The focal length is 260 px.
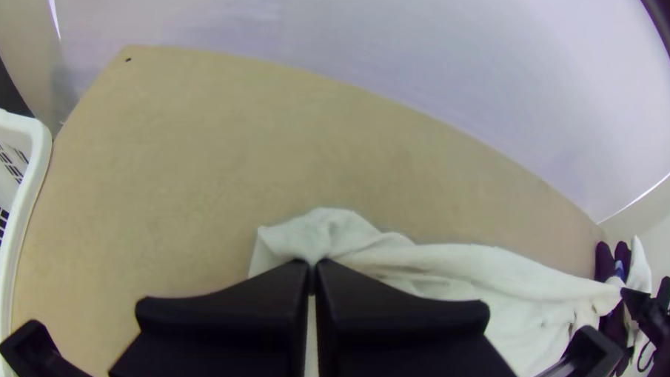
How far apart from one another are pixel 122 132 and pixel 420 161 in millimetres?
252

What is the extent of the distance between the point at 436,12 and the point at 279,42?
221 millimetres

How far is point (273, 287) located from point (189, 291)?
0.298 ft

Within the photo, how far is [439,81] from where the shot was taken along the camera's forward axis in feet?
1.136

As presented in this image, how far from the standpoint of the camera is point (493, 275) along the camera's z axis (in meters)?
0.186

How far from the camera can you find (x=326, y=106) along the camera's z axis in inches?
8.42

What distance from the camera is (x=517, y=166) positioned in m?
0.297

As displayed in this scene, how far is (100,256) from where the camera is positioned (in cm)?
10.4

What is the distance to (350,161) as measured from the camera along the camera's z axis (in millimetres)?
195

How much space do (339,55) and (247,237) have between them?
0.969 feet

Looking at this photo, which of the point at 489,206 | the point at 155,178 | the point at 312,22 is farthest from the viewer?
the point at 312,22

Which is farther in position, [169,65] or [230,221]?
[169,65]

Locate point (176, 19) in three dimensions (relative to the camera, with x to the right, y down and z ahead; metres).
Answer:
(-0.230, -0.260, 0.266)

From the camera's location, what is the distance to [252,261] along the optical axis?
138 millimetres

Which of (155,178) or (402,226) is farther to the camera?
(402,226)

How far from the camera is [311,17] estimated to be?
0.925 feet

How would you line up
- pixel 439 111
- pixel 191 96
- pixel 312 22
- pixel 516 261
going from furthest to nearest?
1. pixel 439 111
2. pixel 312 22
3. pixel 516 261
4. pixel 191 96

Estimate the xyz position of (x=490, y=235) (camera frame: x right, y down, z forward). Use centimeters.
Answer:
(15.5, 4.5, 21.6)

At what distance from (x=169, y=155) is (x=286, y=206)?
0.299 ft

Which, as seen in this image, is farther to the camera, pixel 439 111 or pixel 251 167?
pixel 439 111

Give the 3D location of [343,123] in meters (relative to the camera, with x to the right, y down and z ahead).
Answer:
(0.007, -0.055, 0.210)

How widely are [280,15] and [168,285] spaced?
0.333 m

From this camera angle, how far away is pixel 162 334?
0.034m
